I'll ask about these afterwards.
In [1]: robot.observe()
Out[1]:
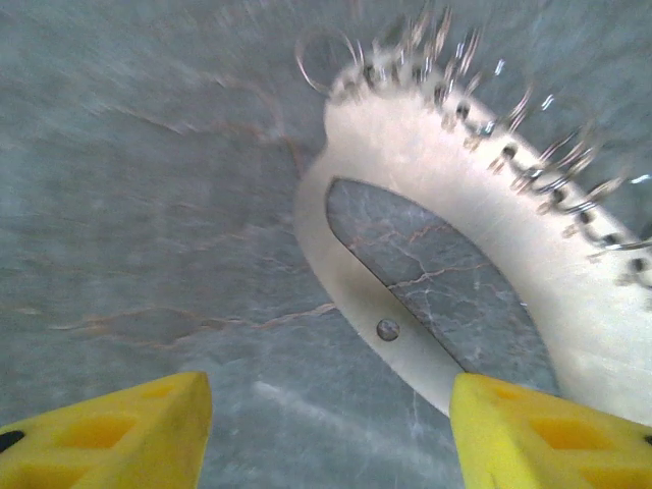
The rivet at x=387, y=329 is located 5 centimeters from the end effector's fingertips.
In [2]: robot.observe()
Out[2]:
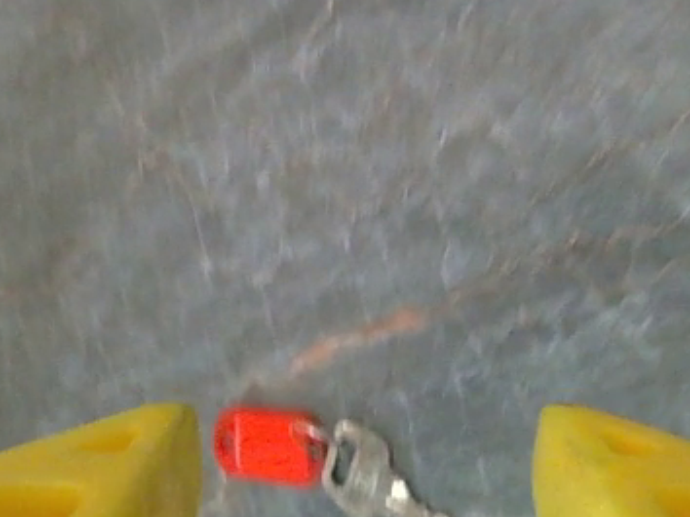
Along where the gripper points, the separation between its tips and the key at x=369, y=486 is 8 centimeters.
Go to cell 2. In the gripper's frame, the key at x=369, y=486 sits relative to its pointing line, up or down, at 10 centimeters down.
